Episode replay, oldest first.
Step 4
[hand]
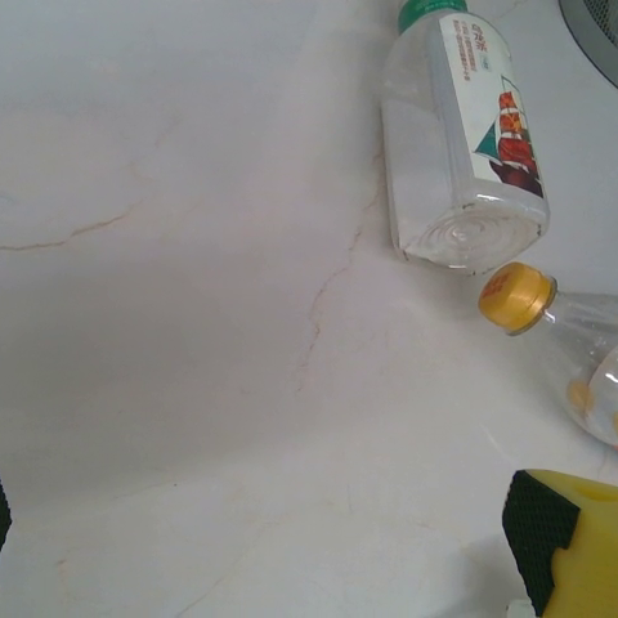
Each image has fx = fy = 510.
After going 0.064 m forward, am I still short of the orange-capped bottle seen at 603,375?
Yes
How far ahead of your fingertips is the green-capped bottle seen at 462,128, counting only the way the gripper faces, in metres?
0.170 m ahead.
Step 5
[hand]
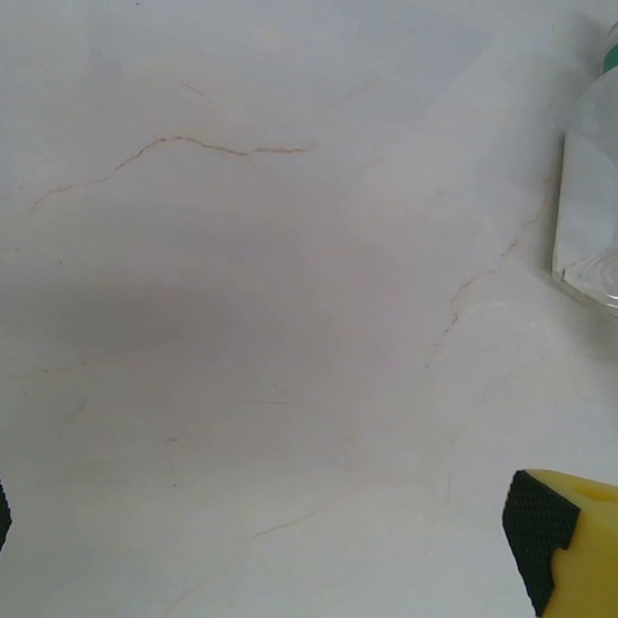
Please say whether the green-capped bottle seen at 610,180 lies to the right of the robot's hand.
Yes
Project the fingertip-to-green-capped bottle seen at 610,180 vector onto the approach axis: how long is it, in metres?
0.178 m.
